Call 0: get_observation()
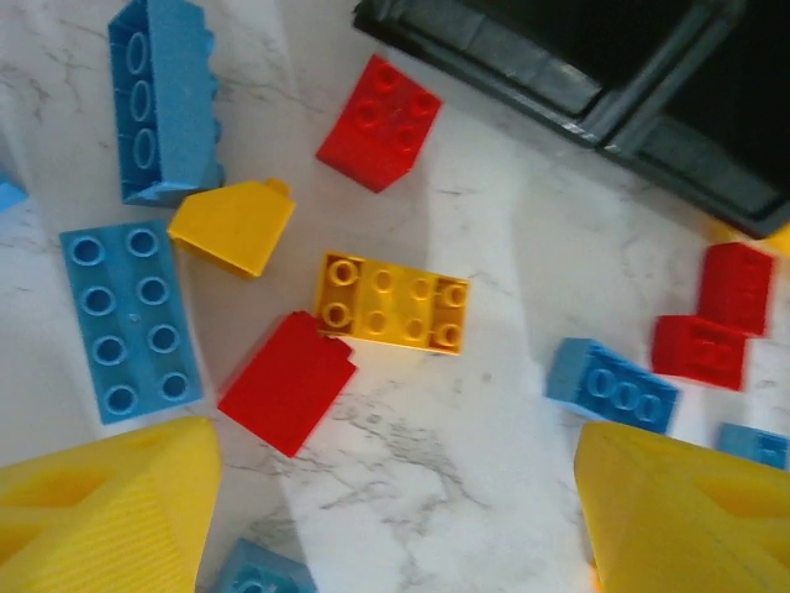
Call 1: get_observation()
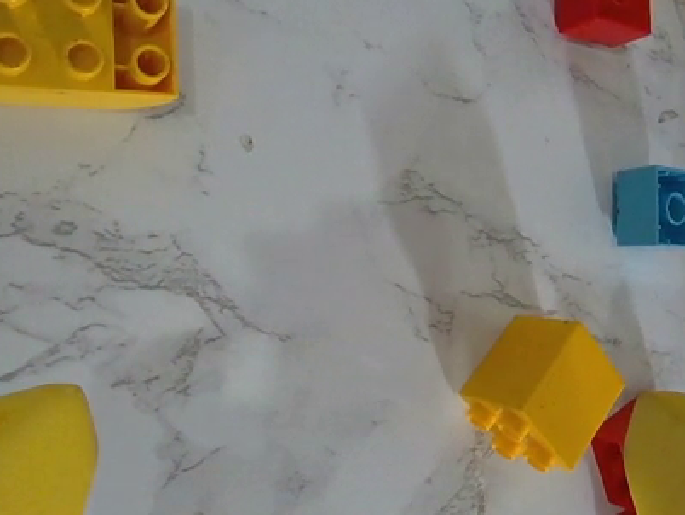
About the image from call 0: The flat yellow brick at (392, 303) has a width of 0.031 meters.
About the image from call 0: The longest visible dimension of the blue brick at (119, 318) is 0.062 meters.
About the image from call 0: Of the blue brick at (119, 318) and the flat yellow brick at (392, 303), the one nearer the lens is the blue brick.
